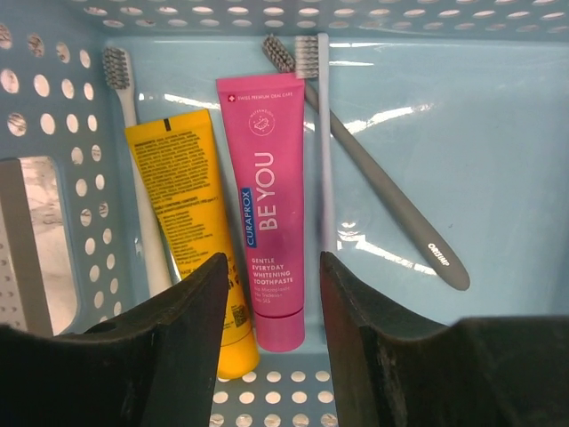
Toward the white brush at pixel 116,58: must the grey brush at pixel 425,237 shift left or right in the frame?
Left.
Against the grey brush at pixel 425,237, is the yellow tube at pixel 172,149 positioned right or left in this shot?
Left.
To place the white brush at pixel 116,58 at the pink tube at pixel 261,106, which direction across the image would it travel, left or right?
Right.
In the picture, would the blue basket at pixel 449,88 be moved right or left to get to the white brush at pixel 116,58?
Left.
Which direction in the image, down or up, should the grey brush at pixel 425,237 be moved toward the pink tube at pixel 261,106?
Up.
